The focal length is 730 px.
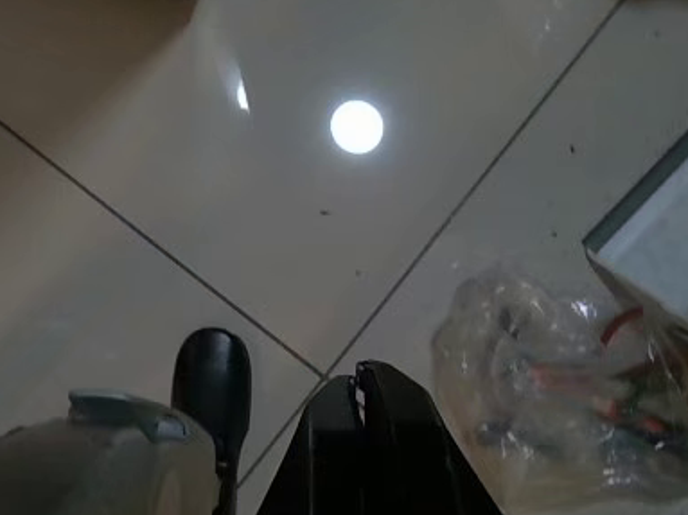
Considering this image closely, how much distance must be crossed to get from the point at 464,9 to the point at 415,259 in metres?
0.236

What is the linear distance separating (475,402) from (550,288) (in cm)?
12.6

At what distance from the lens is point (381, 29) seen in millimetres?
671

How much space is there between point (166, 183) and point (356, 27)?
8.91 inches

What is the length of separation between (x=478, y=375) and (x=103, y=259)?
35.5cm

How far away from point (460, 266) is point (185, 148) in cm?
27.3

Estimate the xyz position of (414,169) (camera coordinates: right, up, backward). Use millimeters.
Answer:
(64, 81, -671)

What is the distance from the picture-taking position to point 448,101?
676mm

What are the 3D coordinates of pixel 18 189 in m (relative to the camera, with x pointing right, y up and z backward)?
(-0.296, 0.062, -0.641)

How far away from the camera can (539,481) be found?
615 millimetres

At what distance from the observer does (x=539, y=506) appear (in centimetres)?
61.7

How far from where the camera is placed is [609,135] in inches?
26.99

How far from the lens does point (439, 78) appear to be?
0.676 meters

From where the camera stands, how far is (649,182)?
0.685 metres

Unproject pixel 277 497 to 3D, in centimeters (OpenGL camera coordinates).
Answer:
(-0.7, -2.6, -7.8)

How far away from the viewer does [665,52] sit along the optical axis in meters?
0.693

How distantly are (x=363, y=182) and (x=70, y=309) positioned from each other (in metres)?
0.292

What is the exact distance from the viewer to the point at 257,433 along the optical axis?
2.159 feet
